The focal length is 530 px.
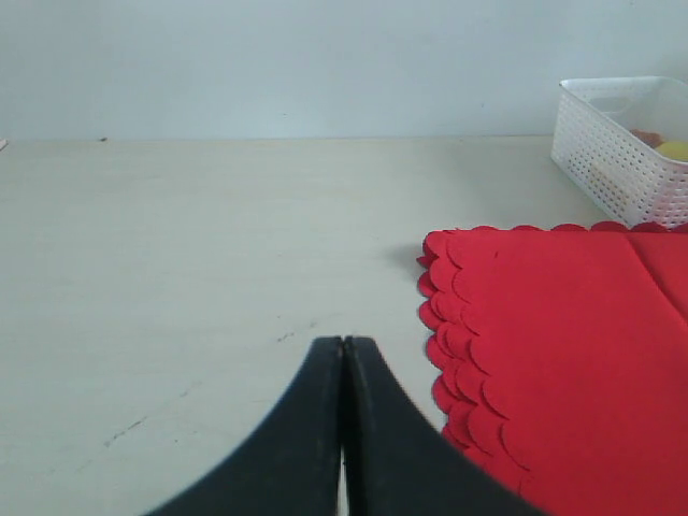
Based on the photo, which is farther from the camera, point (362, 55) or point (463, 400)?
point (362, 55)

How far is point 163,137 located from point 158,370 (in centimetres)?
38.7

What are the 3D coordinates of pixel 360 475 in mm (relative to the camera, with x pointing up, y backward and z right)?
(-34, -75, 3)

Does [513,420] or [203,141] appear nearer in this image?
[513,420]

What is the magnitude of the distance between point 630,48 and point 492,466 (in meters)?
0.562

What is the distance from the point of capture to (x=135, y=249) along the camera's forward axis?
482 mm

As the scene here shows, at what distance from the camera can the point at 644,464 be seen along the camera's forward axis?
30.0cm

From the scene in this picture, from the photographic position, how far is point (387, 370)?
0.325ft

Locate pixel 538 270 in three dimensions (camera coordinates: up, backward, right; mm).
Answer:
(-30, -440, 162)

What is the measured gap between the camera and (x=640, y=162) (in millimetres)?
481

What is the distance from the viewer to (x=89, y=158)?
628 mm

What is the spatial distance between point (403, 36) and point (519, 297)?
352mm

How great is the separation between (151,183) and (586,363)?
1.502 ft

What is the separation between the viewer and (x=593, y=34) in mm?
634

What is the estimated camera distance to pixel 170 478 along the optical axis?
30.3cm

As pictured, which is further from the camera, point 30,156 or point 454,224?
point 30,156

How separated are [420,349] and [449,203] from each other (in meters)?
0.214

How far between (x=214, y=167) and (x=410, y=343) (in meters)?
0.339

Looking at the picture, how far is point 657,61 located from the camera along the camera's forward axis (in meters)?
0.659

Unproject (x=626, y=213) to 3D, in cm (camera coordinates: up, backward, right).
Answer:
(2.0, -51.1, 27.2)

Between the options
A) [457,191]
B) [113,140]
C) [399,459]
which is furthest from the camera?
[113,140]

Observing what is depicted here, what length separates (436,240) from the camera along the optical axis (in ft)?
1.530

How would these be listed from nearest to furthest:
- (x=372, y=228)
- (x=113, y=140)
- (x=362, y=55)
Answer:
(x=372, y=228), (x=362, y=55), (x=113, y=140)
